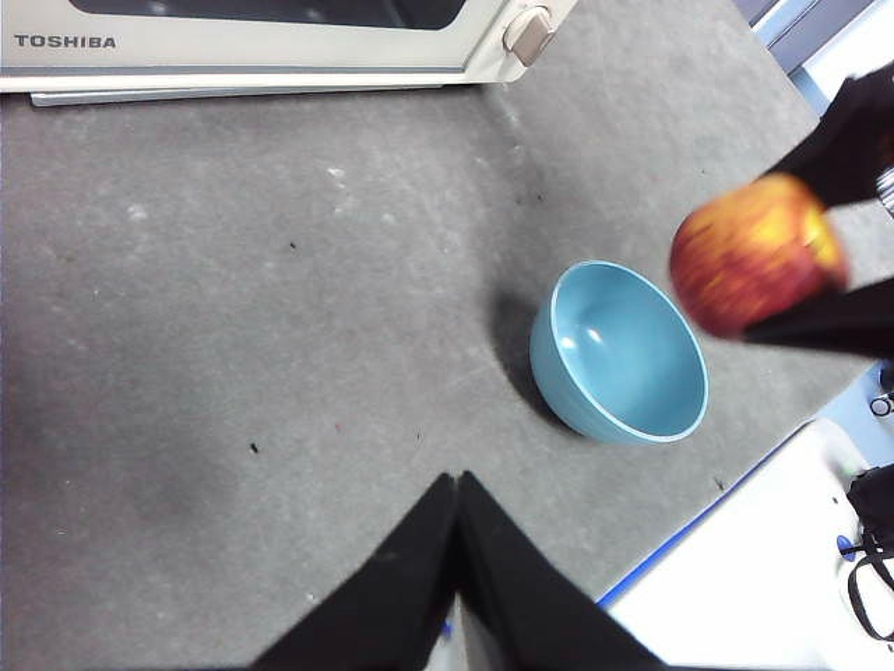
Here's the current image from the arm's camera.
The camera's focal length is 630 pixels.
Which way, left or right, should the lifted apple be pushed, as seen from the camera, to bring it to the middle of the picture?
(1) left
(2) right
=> (1) left
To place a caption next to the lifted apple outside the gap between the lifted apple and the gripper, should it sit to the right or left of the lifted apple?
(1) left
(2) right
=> (2) right
